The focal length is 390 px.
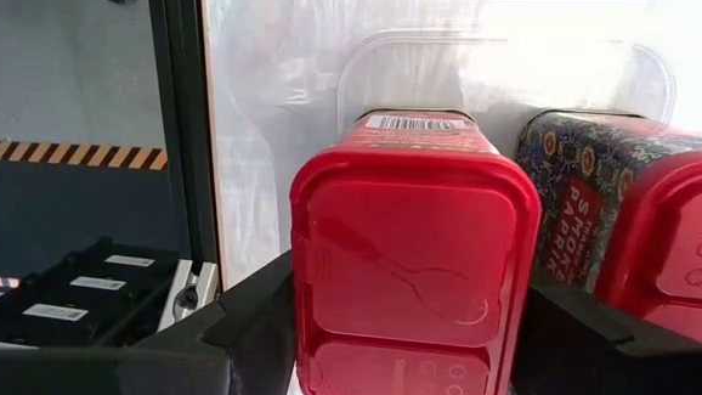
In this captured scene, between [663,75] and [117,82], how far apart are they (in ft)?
3.66

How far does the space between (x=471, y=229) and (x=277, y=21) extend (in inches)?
4.63

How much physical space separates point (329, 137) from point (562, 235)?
0.09 metres

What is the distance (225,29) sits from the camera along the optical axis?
15.2 centimetres

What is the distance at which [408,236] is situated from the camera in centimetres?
7.2

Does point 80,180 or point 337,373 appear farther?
point 80,180

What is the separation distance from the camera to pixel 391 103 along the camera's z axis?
15.2 centimetres

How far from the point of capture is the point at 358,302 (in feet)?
0.26

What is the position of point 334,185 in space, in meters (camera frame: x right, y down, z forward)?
(-0.003, -0.002, 0.071)

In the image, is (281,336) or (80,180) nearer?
(281,336)

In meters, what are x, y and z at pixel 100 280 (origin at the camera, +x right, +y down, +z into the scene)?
(-0.216, 0.071, 0.336)

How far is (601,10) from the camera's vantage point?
0.13 meters

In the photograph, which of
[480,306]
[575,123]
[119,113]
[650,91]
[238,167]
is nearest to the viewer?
[480,306]

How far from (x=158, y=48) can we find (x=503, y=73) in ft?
0.45

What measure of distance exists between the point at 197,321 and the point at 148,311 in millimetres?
271

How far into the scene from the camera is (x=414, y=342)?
8.0cm

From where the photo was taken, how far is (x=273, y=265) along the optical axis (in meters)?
0.09

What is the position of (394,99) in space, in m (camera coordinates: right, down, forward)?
(0.017, -0.038, 0.151)

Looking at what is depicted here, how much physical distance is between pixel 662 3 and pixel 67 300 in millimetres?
403

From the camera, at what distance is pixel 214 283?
187 mm

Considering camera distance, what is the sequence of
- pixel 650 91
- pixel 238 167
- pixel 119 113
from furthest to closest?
pixel 119 113 → pixel 238 167 → pixel 650 91

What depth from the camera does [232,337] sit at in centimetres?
6.5

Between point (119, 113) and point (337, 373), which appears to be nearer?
point (337, 373)
